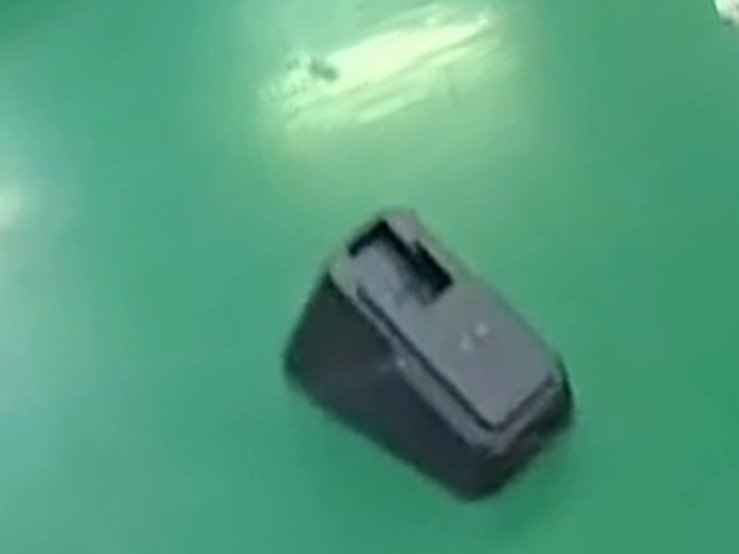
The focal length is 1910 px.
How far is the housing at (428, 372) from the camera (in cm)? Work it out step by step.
Edge pixels: (326, 262), (534, 458)
Real size ≈ 7.0 cm
Size in the image = √((534 − 326)² + (458 − 262)²) = 286 px
Depth = focal length × real size / size in the image = 1910 × 7.0 / 286 = 46.7 cm
